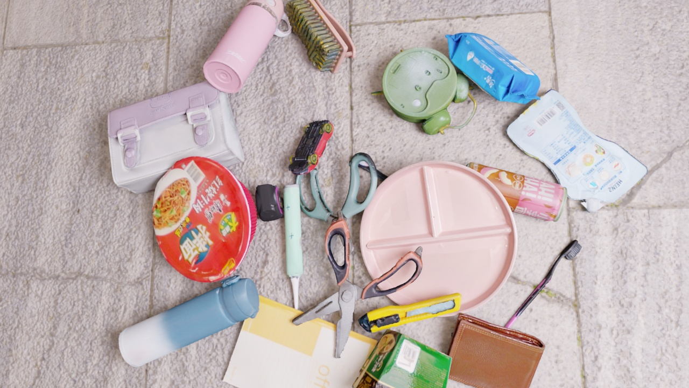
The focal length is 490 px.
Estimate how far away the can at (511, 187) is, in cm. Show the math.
Edges: (467, 166), (566, 191)
Physical size across the line of sight ≈ 15.5 cm
Size in the image = sqrt((566 - 467)^2 + (191 - 166)^2) = 102 px
Depth = focal length * physical size / size in the image = 490 * 15.5 / 102 = 74.5 cm
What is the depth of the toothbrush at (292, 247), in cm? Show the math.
Edges: (291, 184), (296, 309)
Physical size across the line of sight ≈ 19.7 cm
Size in the image = sqrt((296 - 291)^2 + (309 - 184)^2) = 125 px
Depth = focal length * physical size / size in the image = 490 * 19.7 / 125 = 77.2 cm
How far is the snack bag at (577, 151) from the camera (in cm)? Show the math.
Edges: (522, 111), (622, 196)
Physical size across the line of sight ≈ 20.0 cm
Size in the image = sqrt((622 - 522)^2 + (196 - 111)^2) = 131 px
Depth = focal length * physical size / size in the image = 490 * 20.0 / 131 = 74.8 cm
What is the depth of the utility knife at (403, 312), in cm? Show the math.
Edges: (359, 324), (461, 299)
Physical size across the line of sight ≈ 15.1 cm
Size in the image = sqrt((461 - 359)^2 + (324 - 299)^2) = 105 px
Depth = focal length * physical size / size in the image = 490 * 15.1 / 105 = 70.5 cm
